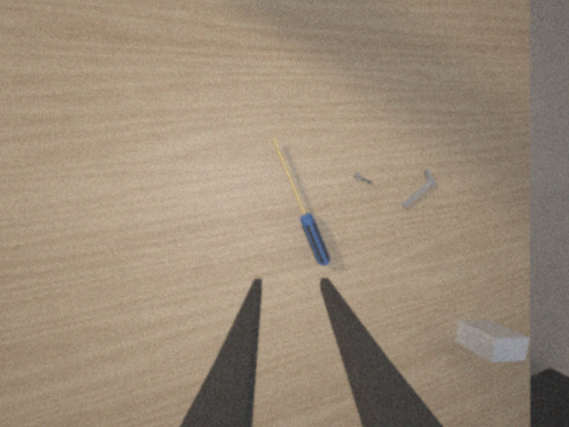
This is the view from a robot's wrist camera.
**Estimate the camera's range to the screwdriver near (308, 223). (in centimeters) Number only.**
27

**please estimate depth for the hex key near (421, 189)
(in centimeters) Number only.**
32

**Point (296, 189) is how far from the camera? (in centimeters) Number only.**
28

**distance from the block near (492, 340) to the screwdriver near (308, 223)? (in centimeters) Number only.**
28

**For the block near (492, 340) and point (38, 241), whose distance to the camera is larger?**
block near (492, 340)

